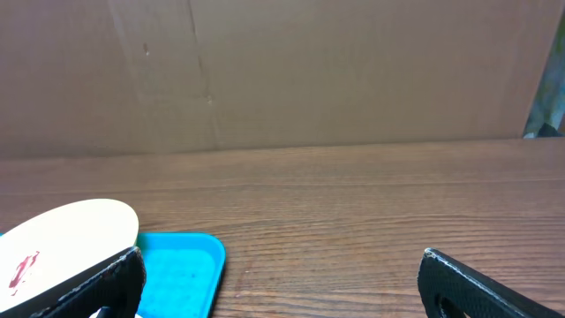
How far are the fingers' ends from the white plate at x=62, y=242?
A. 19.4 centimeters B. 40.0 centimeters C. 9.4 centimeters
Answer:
B. 40.0 centimeters
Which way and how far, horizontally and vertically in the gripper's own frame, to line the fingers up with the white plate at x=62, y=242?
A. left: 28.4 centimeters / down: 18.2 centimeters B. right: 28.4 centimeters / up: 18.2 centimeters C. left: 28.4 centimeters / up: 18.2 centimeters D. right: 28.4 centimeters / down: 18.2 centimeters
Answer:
A. left: 28.4 centimeters / down: 18.2 centimeters
